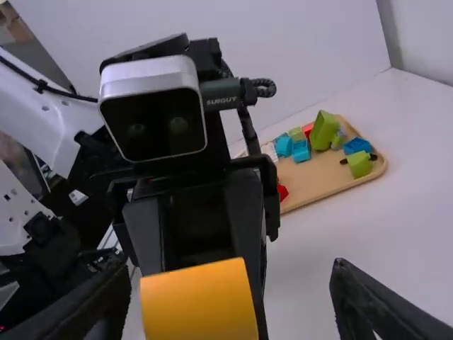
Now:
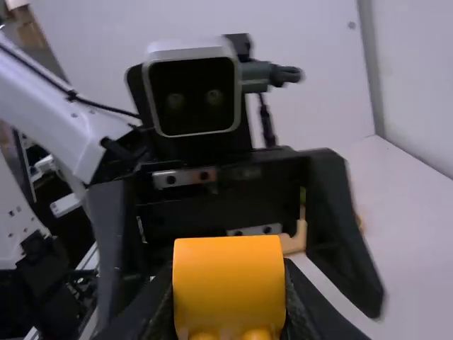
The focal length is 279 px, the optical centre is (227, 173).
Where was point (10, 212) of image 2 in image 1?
[5, 196]
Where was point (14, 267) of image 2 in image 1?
[22, 251]
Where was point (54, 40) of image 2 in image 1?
[31, 19]
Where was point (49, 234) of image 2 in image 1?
[53, 215]
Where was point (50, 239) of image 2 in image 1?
[56, 220]
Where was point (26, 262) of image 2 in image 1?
[36, 245]
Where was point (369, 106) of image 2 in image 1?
[380, 36]
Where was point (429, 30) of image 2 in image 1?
out of view
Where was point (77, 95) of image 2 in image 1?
moved
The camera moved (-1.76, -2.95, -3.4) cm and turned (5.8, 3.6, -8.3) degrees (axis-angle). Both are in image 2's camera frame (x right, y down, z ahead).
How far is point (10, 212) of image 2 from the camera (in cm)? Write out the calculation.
Same point in image 1: (5, 196)
Lens distortion: small
Corrected for the turn = (5, 196) rotated by (-5.8, -3.6, 8.3) degrees = (-30, 191)
Disparity in x = -30 - 10 = -40 px
Pixels from centre = -30 - 227 = -257 px
Depth = (focal length * move right - pixels from centre * move ahead) / disparity = (279 * (-1.76) - (-257) * (-3.4)) / (-40) = (-491.04 - 873.8) / (-40) = -1364.84 / (-40) = 34.1 cm
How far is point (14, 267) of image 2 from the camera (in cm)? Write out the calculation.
Same point in image 1: (22, 251)
Lens distortion: small
Corrected for the turn = (22, 251) rotated by (-5.8, -3.6, 8.3) degrees = (-25, 253)
Disparity in x = -25 - 14 = -39 px
Pixels from centre = -25 - 227 = -252 px
Depth = (focal length * move right - pixels from centre * move ahead) / disparity = (279 * (-1.76) - (-252) * (-3.4)) / (-39) = (-491.04 - 856.8) / (-39) = -1347.84 / (-39) = 34.6 cm
